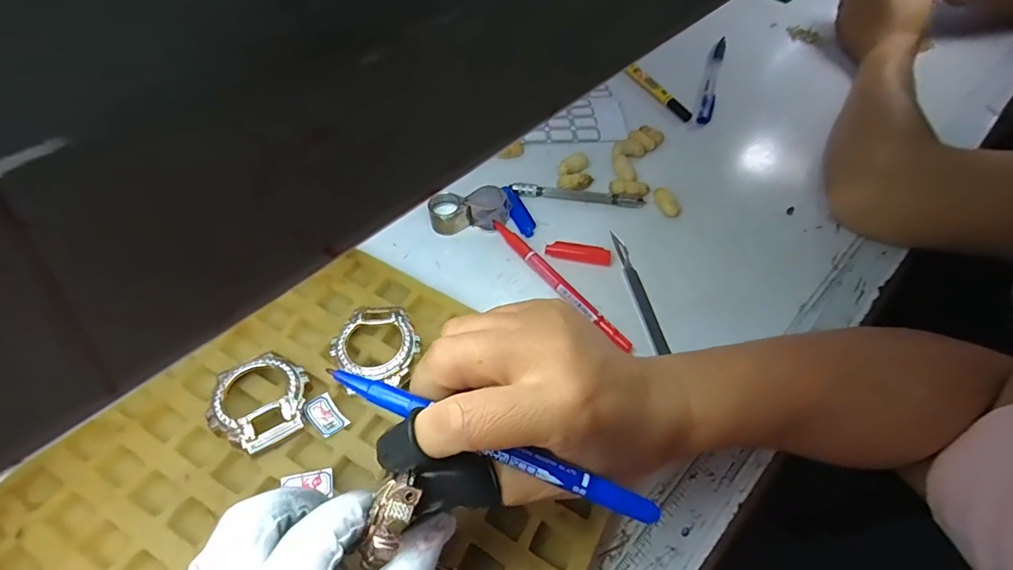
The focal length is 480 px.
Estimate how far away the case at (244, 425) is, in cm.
25.3
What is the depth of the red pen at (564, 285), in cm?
32.9
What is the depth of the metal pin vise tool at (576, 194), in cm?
37.6
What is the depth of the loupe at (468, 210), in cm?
35.2
